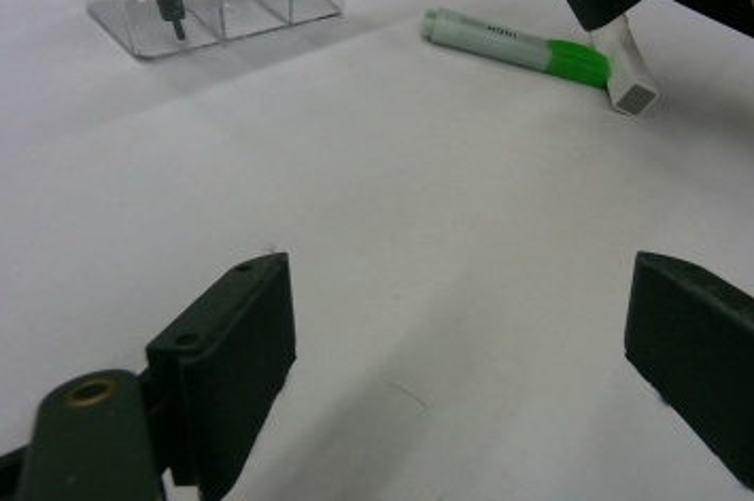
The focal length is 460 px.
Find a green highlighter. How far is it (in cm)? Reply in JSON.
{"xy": [563, 60], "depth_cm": 28.8}
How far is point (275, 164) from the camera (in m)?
0.194
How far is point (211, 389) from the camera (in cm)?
6.3
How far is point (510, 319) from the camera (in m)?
0.171
